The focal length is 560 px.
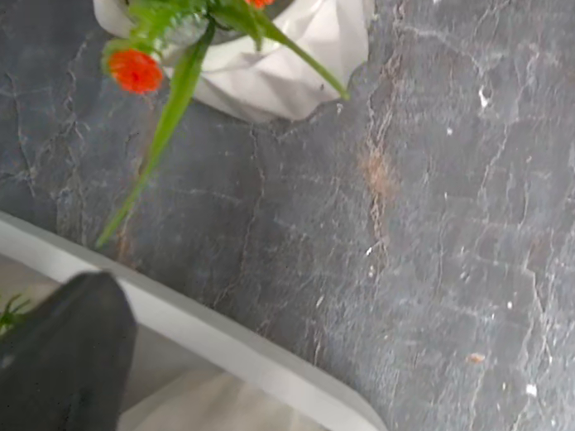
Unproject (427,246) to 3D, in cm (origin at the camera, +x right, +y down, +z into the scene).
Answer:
(6.1, 1.2, 23.4)

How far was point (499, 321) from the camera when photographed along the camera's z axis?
22.3 centimetres

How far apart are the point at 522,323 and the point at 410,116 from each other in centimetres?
9.6

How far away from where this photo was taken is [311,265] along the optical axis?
242 mm

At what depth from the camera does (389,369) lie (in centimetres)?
22.9

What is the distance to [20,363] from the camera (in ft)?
0.270

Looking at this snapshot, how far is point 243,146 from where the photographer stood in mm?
258

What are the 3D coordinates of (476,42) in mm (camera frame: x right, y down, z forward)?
(91, -78, 247)

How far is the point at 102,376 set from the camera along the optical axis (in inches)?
3.88

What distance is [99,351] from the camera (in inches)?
3.81

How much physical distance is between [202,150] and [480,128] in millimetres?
126

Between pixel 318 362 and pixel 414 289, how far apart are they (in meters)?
0.047

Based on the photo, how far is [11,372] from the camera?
0.081 metres

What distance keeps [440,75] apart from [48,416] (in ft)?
0.682

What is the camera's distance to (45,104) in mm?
282

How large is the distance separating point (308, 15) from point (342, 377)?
13.4cm

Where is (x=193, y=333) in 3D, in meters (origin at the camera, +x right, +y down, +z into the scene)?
(-0.026, 0.032, 0.182)

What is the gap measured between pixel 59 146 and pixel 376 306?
0.520 ft
